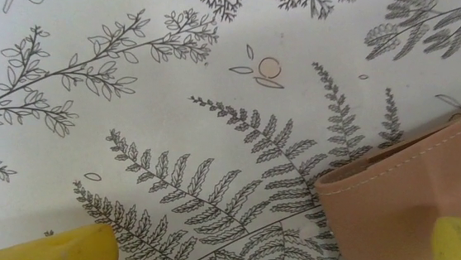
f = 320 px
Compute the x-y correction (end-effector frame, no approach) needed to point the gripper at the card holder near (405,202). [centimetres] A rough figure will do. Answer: right by 4, then up by 0
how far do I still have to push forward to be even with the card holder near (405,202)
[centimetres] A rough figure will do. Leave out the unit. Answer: 1
